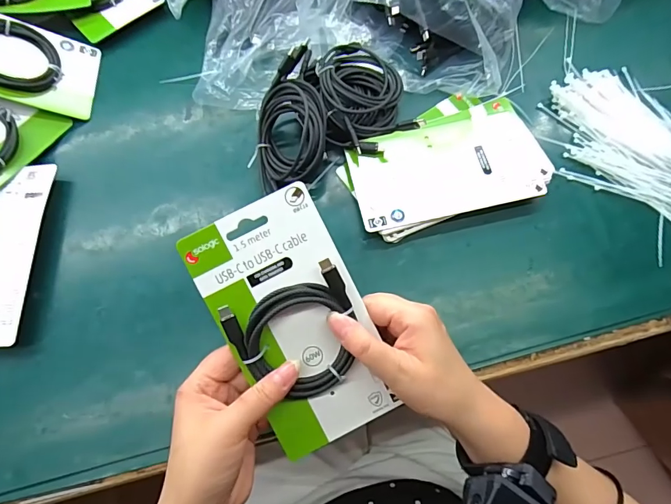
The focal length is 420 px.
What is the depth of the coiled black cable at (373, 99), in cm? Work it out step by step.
Edges: (333, 47), (377, 153)
Physical size ≈ 11.8 cm
Apparent size = √((377 - 333)² + (153 - 47)²) = 115 px
Distance from the camera = focal length × physical size / apparent size = 420 × 11.8 / 115 = 43.1 cm
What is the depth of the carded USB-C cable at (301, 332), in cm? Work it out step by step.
Edges: (238, 209), (352, 431)
Physical size ≈ 17.8 cm
Apparent size = √((352 - 238)² + (431 - 209)²) = 250 px
Distance from the camera = focal length × physical size / apparent size = 420 × 17.8 / 250 = 29.9 cm
